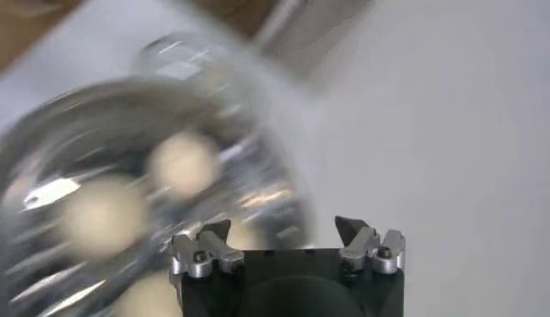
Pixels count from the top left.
The spot at <398, 76> lies at roughly 60.6 cm from the camera.
The spot at <339, 176> lies at roughly 68.3 cm from the camera.
The spot at <131, 113> lies at roughly 32.8 cm from the camera.
The spot at <302, 259> lies at roughly 15.4 cm from the camera.
The spot at <117, 117> lies at roughly 32.2 cm from the camera.
